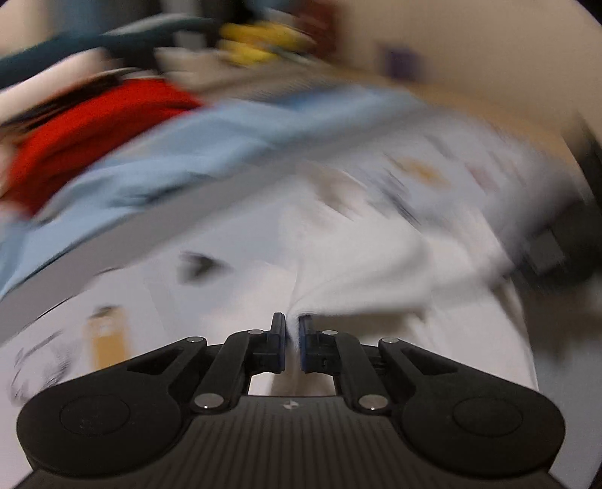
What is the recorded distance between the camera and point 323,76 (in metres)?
1.23

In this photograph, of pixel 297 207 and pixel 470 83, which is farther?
pixel 470 83

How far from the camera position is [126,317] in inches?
12.86

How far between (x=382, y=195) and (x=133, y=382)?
0.48 metres

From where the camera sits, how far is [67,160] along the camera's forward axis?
1.509 feet

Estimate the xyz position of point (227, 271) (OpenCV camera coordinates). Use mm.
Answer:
(-85, 24, 375)

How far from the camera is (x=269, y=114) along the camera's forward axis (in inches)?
25.35

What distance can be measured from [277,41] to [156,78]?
0.80 metres

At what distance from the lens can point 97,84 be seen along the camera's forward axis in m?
0.50

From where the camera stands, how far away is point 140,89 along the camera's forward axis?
545 millimetres

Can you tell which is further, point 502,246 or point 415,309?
point 502,246

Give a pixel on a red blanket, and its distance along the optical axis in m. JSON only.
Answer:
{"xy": [94, 131], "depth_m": 0.465}

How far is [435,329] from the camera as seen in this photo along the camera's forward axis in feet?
0.85

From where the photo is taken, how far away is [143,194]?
0.53 metres

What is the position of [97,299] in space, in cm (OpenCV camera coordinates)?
(-29.6, 7.0, 35.7)

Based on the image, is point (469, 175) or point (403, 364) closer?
point (403, 364)

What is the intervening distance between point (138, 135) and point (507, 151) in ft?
3.14

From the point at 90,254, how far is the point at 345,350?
0.54 meters
